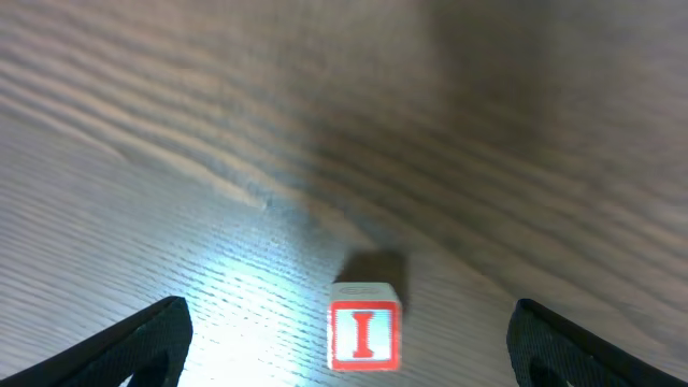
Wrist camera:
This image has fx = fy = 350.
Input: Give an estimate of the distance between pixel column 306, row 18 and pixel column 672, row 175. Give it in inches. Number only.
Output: 8.2
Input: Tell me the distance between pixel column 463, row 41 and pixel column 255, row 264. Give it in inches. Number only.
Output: 6.2
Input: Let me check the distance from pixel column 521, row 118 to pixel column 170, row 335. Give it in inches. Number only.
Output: 7.1
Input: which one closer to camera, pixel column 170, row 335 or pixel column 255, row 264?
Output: pixel column 170, row 335
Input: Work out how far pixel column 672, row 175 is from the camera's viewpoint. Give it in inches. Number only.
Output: 7.2
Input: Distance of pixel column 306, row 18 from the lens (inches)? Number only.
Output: 6.9
